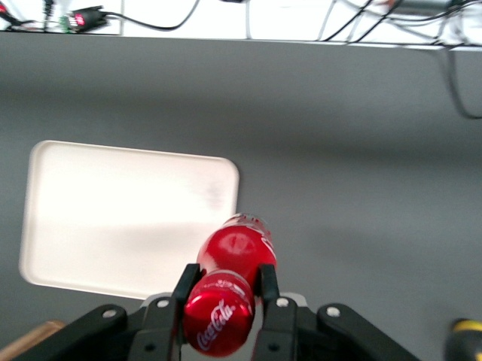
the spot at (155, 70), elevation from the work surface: 0.0 inches
